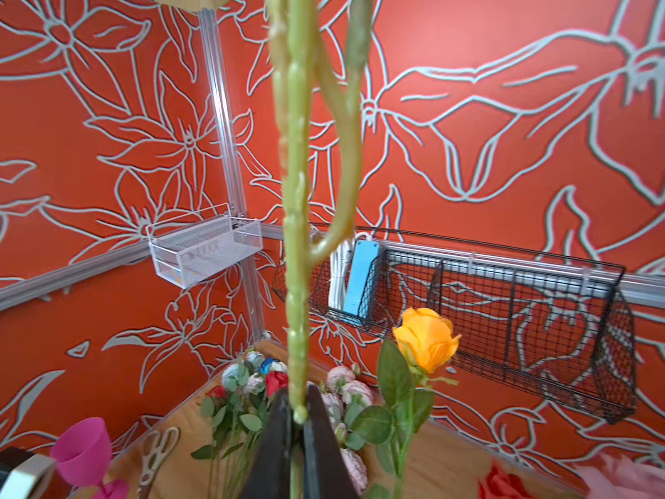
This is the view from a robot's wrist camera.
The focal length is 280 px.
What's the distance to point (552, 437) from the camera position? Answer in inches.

roughly 23.4 in

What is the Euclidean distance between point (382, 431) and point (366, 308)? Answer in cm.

roughly 31.5 cm

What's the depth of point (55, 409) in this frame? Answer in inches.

roughly 20.9 in

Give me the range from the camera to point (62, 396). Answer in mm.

roughly 538 mm

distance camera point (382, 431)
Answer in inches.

roughly 11.1 in

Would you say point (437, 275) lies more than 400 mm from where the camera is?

yes

